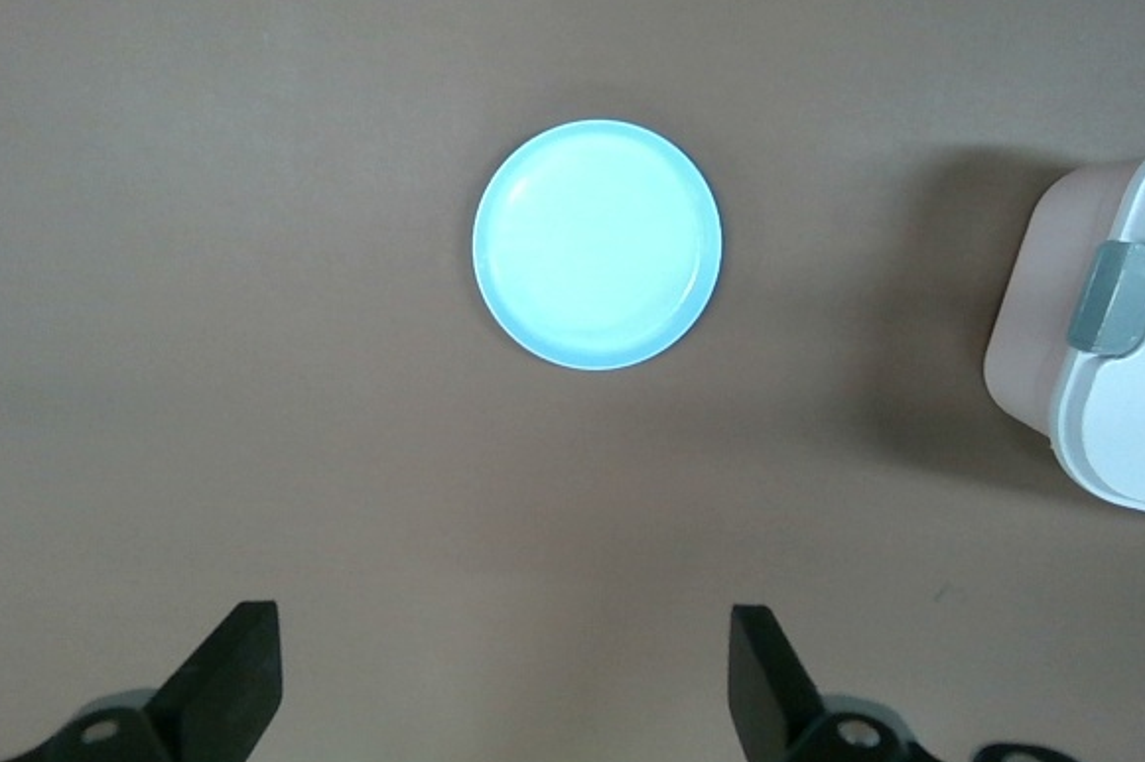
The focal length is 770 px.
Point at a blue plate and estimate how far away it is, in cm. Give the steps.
Position in the image: (598, 245)
Edge pixels: (471, 246), (722, 246)
Size in pixels = 722 − 471 = 251 px
True size ≈ 18.8 cm
Distance = focal length × true size ÷ size in pixels = 770 × 18.8 ÷ 251 = 57.7 cm
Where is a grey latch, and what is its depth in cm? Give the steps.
Position in the image: (1118, 300)
Edge pixels: (1097, 356), (1141, 242)
Size in pixels = √((1141 − 1097)² + (356 − 242)²) = 122 px
True size ≈ 6.7 cm
Distance = focal length × true size ÷ size in pixels = 770 × 6.7 ÷ 122 = 42.3 cm
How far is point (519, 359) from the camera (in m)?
0.608
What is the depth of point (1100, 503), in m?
0.621
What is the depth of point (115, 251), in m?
0.597
